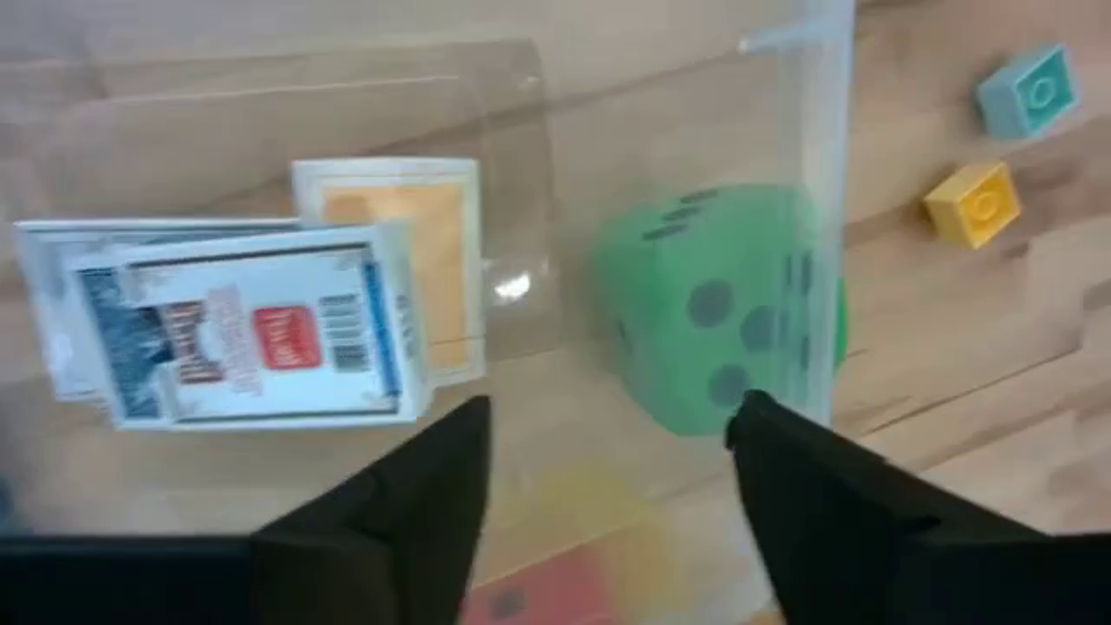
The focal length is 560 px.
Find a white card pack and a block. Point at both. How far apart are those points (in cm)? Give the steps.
White card pack: at (256, 332), depth ≈ 18.5 cm
Block: at (1028, 94), depth ≈ 27.3 cm
Difference in the image plane ≈ 35.0 cm
Depth difference = 27.3 − 18.5 = 8.8 cm
Total distance = √(difference in the image plane² + depth difference²) = √(35.0² + 8.8²) = 36.1 cm
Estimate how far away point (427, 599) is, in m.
0.070
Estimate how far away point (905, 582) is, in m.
0.060
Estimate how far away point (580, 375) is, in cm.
27.8
